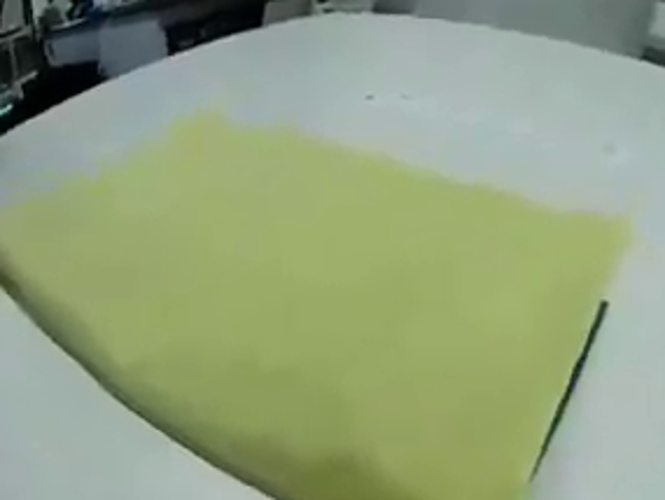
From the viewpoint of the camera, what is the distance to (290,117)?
0.435 meters

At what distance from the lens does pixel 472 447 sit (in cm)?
13.6

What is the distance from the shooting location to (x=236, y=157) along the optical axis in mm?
355

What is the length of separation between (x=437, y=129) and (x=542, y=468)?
306 millimetres

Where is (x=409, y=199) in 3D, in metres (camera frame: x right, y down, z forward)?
(0.044, -0.029, 0.284)

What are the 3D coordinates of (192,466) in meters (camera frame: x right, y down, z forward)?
(-0.053, 0.072, 0.158)

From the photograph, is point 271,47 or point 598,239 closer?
point 598,239

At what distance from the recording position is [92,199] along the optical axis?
12.51 inches

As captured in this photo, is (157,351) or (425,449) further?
(157,351)

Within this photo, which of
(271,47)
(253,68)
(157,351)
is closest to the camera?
(157,351)

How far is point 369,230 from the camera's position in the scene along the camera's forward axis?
0.842ft

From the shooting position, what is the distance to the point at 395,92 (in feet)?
1.600

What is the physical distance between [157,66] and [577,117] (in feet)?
2.031

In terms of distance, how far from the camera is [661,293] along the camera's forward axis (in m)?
0.210

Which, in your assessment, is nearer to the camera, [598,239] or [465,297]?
[465,297]

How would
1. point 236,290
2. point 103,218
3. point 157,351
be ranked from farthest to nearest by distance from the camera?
1. point 103,218
2. point 236,290
3. point 157,351

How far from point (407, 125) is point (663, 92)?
1.437 feet

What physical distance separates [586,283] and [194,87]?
1.686 ft

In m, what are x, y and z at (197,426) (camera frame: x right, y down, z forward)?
(-0.051, 0.059, 0.163)

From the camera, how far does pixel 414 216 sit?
26.8cm

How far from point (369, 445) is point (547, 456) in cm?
6.3

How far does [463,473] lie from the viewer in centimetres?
12.8

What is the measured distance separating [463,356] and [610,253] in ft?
0.411
